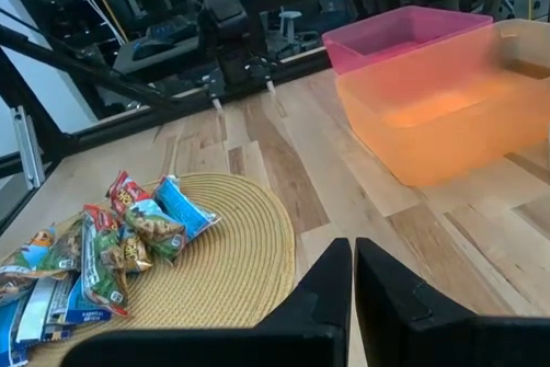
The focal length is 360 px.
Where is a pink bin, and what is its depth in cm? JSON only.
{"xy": [410, 26], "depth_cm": 70.4}
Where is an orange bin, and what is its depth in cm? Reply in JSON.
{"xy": [428, 109], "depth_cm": 45.6}
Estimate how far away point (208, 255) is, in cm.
32.4
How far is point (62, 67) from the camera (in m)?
0.604
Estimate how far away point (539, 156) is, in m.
0.326
